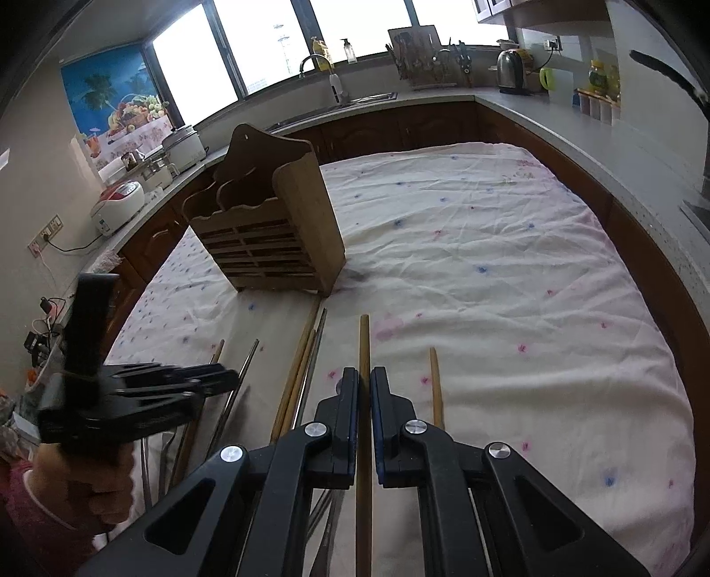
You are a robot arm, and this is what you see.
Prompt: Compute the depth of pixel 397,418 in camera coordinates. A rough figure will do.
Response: 4 inches

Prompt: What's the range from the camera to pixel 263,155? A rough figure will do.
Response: 9 inches

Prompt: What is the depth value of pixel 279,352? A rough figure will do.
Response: 10 inches

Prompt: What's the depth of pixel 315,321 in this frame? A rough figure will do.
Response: 10 inches

